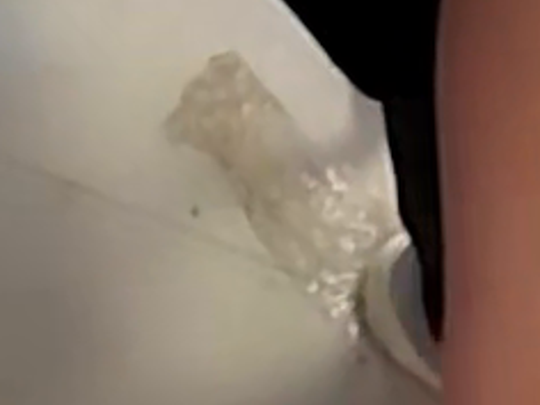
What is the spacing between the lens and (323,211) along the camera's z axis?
3.093ft

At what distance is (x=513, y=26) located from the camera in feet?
1.217

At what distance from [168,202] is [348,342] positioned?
0.157 meters

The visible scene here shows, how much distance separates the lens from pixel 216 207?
3.157 feet

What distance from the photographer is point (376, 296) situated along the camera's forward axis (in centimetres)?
90.3

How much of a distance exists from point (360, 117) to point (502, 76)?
0.603 meters

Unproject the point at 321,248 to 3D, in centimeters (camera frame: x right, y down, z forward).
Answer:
(3.4, 3.1, 94.0)

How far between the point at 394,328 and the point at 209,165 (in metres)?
0.180

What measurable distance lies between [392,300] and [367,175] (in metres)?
0.110

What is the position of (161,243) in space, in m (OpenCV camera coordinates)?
(-0.074, 0.028, 0.957)

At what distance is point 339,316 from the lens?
0.932m

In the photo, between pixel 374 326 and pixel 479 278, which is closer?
pixel 479 278

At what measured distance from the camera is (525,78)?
14.48 inches

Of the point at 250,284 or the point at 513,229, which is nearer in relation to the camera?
the point at 513,229

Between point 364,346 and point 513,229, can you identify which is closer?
point 513,229

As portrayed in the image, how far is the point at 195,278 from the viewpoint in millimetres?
950

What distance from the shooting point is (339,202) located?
94.3cm

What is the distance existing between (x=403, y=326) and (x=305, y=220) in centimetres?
11.3

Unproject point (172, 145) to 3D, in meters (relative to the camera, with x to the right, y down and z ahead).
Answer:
(-0.067, -0.039, 0.970)

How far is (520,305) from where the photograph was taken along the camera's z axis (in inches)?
14.65
